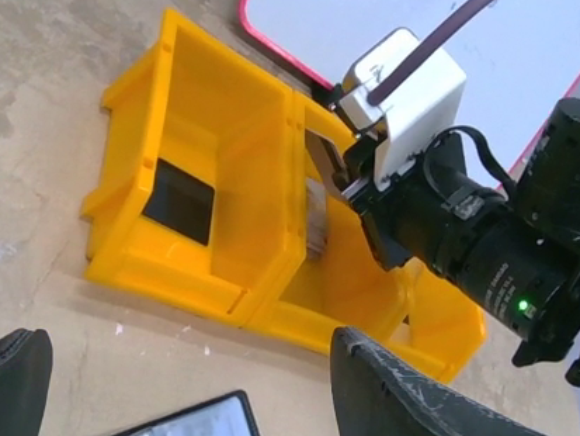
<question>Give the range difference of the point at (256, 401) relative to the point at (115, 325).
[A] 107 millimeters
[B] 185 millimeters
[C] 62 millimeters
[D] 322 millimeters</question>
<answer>[C] 62 millimeters</answer>
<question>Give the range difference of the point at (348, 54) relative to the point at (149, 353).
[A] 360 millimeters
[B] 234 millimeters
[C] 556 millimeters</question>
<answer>[B] 234 millimeters</answer>
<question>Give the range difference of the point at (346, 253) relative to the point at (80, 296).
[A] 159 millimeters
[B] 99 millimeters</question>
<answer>[A] 159 millimeters</answer>
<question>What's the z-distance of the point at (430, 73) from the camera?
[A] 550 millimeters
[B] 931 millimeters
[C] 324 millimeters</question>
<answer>[C] 324 millimeters</answer>
